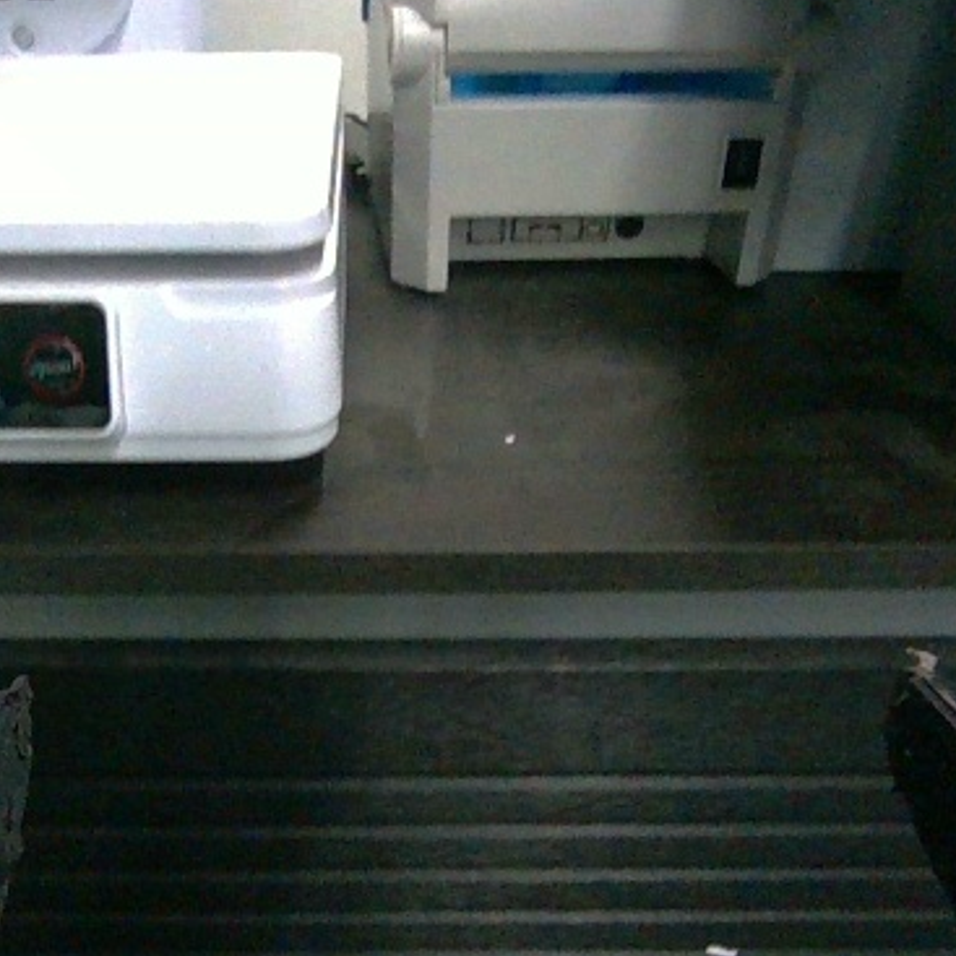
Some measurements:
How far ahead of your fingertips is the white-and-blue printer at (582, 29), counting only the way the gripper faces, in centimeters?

Approx. 38.0 cm.

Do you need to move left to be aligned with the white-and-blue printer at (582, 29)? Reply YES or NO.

NO

